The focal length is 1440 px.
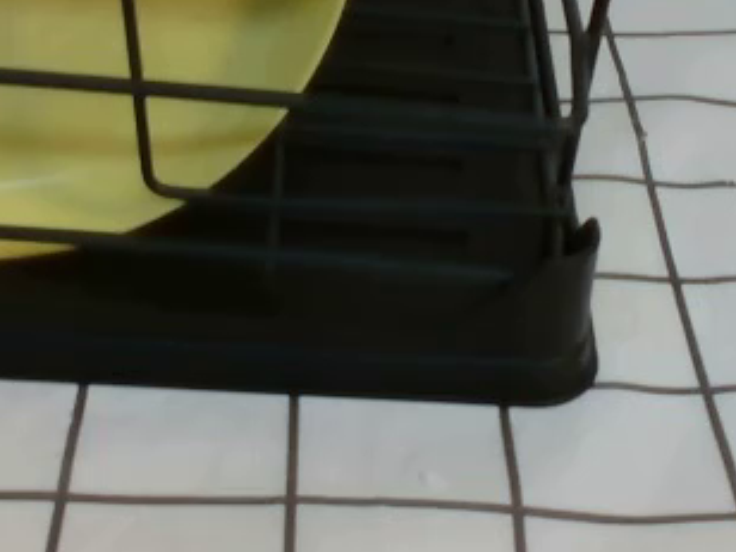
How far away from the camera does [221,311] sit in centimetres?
35.1

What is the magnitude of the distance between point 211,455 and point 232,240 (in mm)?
61

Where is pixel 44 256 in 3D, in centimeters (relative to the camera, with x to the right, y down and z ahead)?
(-8.1, -0.5, 35.8)

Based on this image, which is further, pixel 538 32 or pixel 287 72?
pixel 538 32

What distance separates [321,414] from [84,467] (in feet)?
0.188

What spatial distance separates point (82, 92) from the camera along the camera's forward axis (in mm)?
323

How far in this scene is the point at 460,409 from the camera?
35.3 cm

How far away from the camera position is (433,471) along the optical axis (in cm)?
33.8

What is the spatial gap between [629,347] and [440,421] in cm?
5.8

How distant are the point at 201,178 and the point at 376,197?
5.1 cm

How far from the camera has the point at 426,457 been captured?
0.341m

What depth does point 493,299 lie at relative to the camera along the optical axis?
35.8 cm

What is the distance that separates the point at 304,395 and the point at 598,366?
0.248 ft

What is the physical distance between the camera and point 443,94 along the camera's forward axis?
42.3cm

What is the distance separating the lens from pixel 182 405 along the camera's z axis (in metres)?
0.347

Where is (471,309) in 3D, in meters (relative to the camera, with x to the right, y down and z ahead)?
(0.026, 0.008, 0.357)

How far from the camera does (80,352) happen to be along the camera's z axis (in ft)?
1.136

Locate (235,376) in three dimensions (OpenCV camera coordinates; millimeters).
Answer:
(-32, 25, 351)

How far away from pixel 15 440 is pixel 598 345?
14.8 cm

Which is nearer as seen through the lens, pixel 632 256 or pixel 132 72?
pixel 132 72
